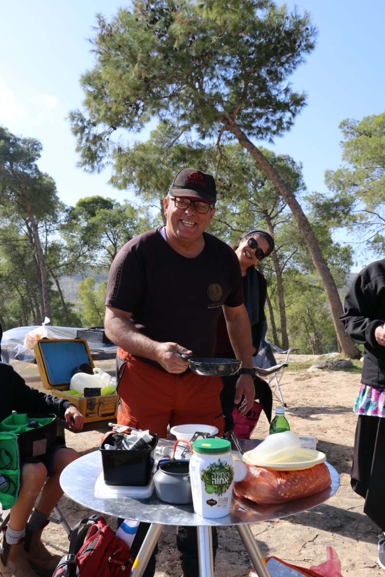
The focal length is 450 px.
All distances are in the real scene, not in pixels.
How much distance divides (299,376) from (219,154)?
276 inches

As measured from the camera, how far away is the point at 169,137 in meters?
12.0

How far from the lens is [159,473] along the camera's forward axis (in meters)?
1.35

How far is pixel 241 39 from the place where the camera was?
11.3 m

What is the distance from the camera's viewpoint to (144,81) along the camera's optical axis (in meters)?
10.8

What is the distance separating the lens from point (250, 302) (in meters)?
3.39

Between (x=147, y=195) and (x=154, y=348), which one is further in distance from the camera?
(x=147, y=195)

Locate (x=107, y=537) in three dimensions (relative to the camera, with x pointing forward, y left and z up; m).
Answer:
(1.68, 0.32, -0.93)

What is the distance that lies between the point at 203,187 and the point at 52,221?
91.9ft

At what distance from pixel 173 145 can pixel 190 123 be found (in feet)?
2.69

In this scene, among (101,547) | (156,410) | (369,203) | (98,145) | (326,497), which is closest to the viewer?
(326,497)

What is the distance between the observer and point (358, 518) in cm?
305

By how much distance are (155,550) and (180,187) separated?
1.65 meters

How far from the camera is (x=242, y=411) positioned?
2324 millimetres

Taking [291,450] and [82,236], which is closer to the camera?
[291,450]

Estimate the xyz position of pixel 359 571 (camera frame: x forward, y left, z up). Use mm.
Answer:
(2402, -888, -1504)

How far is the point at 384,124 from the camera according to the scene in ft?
60.1

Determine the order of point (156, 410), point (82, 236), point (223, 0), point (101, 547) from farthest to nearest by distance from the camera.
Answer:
point (82, 236), point (223, 0), point (156, 410), point (101, 547)

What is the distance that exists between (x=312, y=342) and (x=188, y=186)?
3793 centimetres

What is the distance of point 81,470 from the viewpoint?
5.14 ft

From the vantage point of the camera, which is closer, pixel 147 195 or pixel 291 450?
pixel 291 450

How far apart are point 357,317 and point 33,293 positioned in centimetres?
3382

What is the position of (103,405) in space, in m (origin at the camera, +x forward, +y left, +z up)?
(4.15, 0.81, -1.07)
